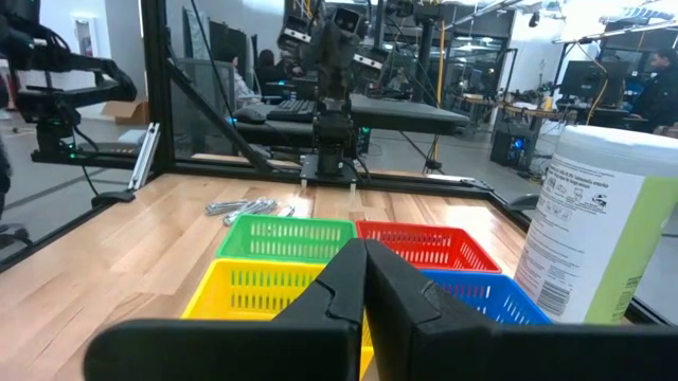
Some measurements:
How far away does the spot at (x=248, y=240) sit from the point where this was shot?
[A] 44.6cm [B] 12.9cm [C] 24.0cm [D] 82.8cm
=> A
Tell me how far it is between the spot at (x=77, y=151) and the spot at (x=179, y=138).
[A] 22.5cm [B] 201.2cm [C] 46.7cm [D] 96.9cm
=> A
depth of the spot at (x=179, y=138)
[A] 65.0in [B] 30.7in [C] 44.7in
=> B
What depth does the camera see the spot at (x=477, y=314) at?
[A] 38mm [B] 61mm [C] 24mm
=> B
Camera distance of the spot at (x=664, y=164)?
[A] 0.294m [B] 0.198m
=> A
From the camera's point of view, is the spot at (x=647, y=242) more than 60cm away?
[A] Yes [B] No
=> B
